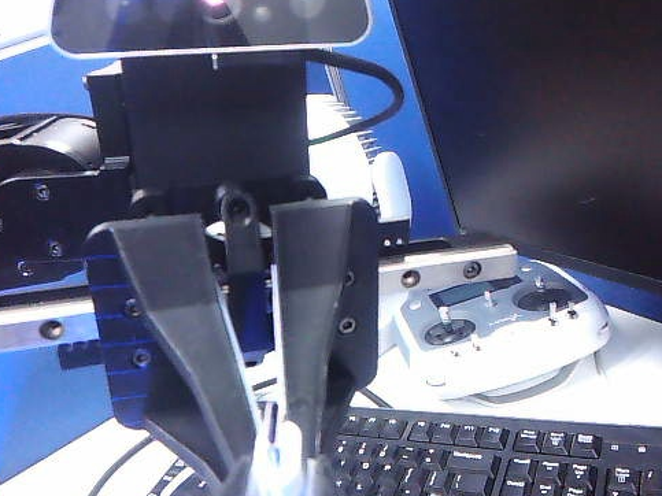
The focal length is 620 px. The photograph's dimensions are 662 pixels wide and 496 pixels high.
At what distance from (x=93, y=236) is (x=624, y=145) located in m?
0.300

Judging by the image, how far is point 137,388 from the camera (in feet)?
0.537

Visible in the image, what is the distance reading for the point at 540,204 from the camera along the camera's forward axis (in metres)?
0.430

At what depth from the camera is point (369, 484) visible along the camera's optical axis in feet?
1.545

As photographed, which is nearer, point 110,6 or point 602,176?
point 110,6

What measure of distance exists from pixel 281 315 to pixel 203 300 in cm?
1.8

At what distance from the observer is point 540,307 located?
53.0 cm

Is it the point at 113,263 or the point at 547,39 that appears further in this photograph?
the point at 547,39

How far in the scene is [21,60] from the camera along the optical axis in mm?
668

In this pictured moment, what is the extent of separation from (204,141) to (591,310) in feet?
1.407

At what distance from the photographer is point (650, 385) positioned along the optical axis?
49.2 centimetres

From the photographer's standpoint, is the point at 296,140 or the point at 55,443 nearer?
the point at 296,140

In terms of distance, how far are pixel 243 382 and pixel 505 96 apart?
1.073 feet

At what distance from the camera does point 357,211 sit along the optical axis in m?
0.163

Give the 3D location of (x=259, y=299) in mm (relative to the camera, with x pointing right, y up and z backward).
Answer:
(-20, -14, -173)

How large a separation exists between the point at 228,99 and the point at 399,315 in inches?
18.94

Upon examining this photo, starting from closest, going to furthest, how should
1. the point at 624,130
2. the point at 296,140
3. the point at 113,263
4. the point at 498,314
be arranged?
the point at 113,263
the point at 296,140
the point at 624,130
the point at 498,314

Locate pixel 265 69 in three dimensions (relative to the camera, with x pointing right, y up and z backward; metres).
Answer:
(-0.018, 0.048, -0.166)

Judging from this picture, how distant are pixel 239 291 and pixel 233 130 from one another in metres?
0.044

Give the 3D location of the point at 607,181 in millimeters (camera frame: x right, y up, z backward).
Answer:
(165, 40, -369)

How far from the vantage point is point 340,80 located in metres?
0.854

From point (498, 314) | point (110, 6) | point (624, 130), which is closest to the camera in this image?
point (110, 6)

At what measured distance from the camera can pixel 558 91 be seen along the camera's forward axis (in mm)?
365
